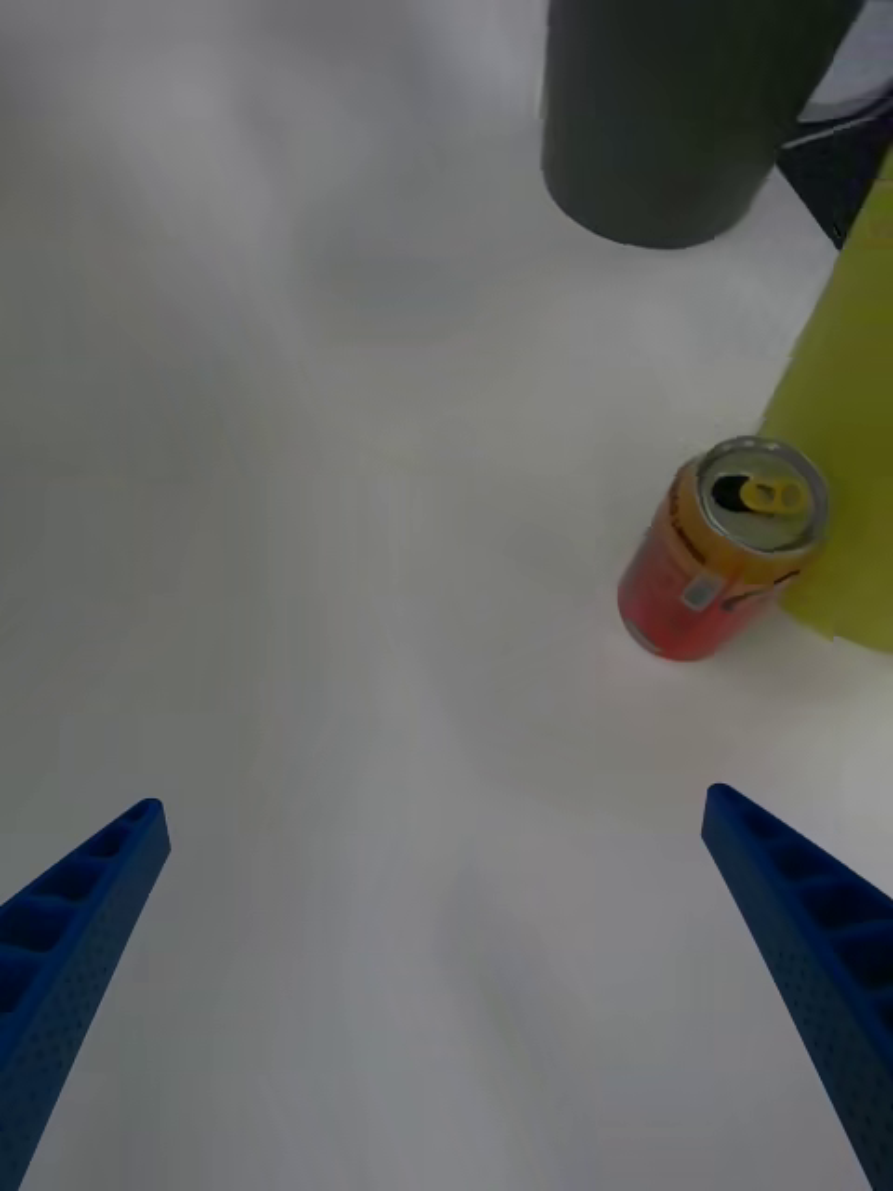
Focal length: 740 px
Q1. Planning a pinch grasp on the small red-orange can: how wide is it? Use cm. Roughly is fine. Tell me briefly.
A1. Measured across, the small red-orange can comes to 6 centimetres.

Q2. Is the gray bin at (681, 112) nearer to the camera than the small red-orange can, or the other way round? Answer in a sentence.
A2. In this photo, of the small red-orange can and the gray bin at (681, 112), the one closer to the camera is the small red-orange can.

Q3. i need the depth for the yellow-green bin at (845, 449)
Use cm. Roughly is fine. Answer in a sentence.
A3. The distance between the lens and the yellow-green bin at (845, 449) is 30 centimetres.

